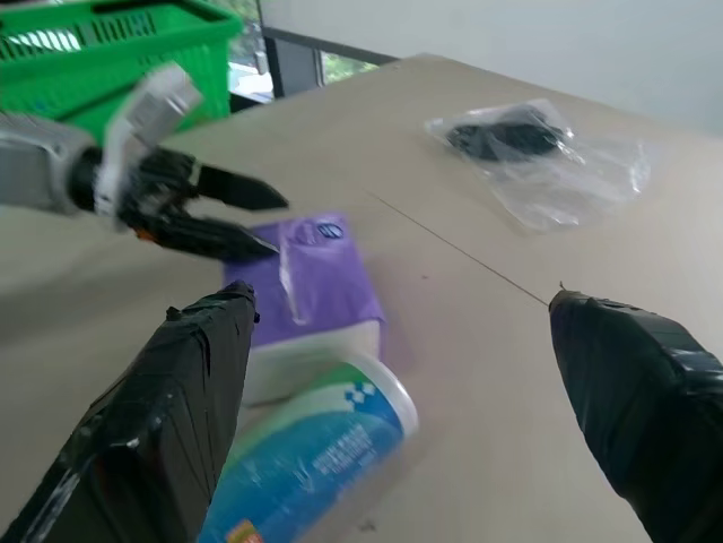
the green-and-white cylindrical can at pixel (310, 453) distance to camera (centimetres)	21.9
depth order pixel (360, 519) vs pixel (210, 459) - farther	pixel (360, 519)
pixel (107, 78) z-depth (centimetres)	54.1
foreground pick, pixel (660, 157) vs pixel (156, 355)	pixel (156, 355)
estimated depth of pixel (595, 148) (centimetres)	49.8
